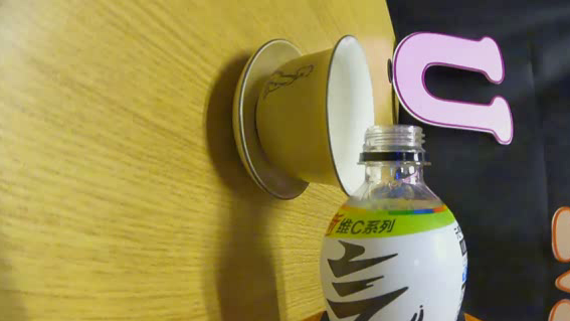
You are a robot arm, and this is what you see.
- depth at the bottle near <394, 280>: 0.093 m.
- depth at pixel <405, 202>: 0.106 m.
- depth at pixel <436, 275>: 0.092 m.
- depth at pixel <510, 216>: 0.509 m.
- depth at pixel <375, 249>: 0.098 m.
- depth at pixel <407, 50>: 0.662 m.
